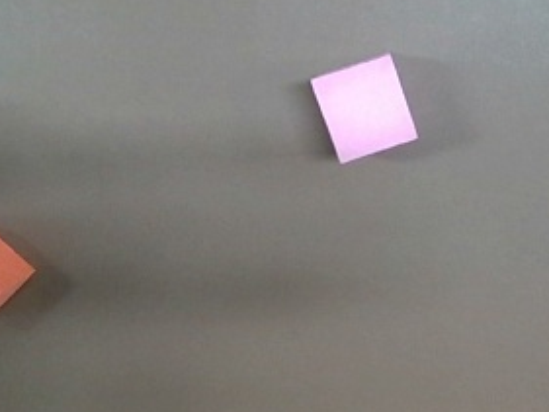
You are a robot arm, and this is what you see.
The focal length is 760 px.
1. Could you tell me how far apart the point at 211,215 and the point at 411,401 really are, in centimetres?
roughly 23.4 cm
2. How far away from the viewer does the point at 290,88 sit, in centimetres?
Roughly 60.5 cm.
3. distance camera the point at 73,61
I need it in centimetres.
Approximately 62.9 cm.
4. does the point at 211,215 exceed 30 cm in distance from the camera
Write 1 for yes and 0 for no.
1
